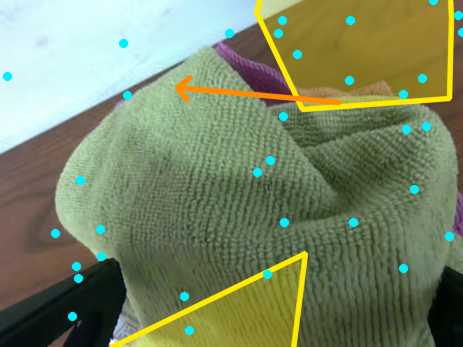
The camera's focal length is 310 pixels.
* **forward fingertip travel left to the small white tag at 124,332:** 1.6 centimeters
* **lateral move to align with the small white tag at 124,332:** Left by 6.0 centimeters
